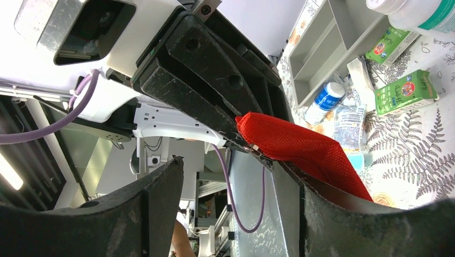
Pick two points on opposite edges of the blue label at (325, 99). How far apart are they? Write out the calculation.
Real size ~ 3.1 cm
Opposite edges: (319, 94), (334, 106)
Size in pixels = sqrt((334 - 319)**2 + (106 - 94)**2) = 19 px
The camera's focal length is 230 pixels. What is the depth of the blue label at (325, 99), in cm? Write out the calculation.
Distance = focal length * real size / size in pixels = 230 * 3.1 / 19 = 37.5 cm
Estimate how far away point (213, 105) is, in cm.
15.0
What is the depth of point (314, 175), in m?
0.119
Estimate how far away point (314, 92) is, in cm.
40.2
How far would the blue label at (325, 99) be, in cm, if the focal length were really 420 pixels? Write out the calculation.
Distance = focal length * real size / size in pixels = 420 * 3.1 / 19 = 68.5 cm
